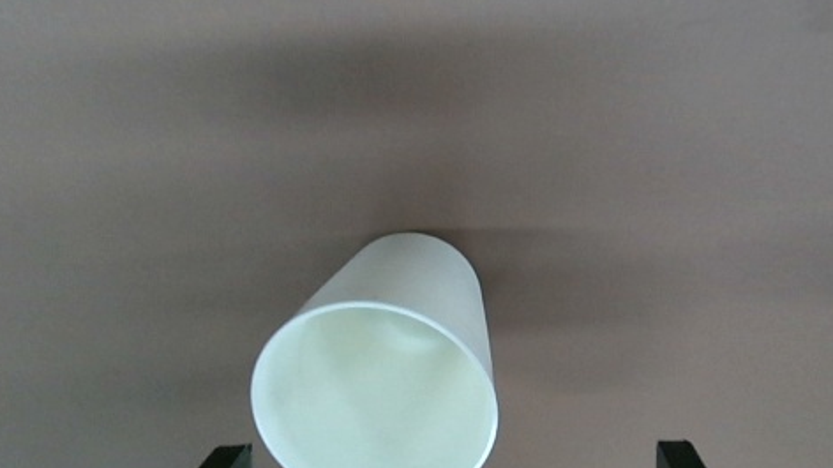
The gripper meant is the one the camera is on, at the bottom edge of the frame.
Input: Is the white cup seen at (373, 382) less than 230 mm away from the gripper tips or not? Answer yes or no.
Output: yes
